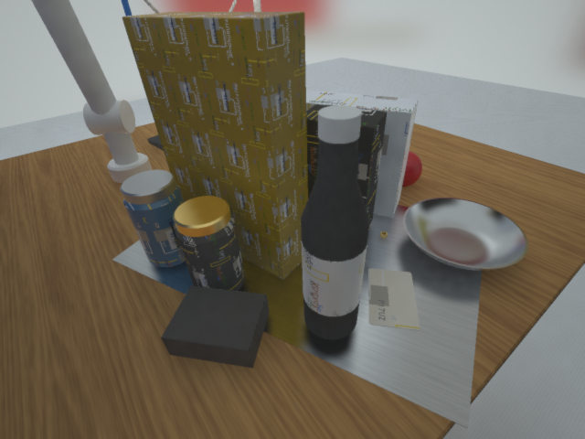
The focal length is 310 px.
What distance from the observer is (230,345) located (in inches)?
11.71

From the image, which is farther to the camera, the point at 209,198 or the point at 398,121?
the point at 398,121

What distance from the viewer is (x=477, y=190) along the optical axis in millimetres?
552

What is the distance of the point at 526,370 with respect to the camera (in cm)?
112.5

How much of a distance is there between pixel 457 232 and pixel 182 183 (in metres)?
0.401

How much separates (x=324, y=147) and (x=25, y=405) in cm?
36.2

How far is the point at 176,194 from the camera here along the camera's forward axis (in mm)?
392

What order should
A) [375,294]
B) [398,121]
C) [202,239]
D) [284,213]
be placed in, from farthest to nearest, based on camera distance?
1. [398,121]
2. [375,294]
3. [284,213]
4. [202,239]

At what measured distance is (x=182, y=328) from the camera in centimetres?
31.4

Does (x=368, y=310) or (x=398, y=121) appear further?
(x=398, y=121)

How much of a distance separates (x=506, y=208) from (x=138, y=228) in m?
0.552

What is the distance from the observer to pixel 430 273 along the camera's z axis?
1.316 feet

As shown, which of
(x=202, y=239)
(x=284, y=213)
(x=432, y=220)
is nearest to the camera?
(x=202, y=239)

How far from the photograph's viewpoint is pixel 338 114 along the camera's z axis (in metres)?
0.215

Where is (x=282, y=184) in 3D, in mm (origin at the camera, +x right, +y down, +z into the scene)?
(-10, -37, 330)

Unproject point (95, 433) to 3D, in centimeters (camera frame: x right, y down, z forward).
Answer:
(-17.1, 18.6, 27.3)

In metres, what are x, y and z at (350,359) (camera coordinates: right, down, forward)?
(0.058, 0.141, 0.314)

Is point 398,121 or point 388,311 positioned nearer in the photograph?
point 388,311

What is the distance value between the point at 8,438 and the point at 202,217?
0.826 feet

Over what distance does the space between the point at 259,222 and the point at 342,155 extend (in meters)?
0.173

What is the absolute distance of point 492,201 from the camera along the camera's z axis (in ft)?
1.718

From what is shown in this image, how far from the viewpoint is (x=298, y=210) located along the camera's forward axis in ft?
1.230

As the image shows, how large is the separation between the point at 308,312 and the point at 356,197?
5.69 inches
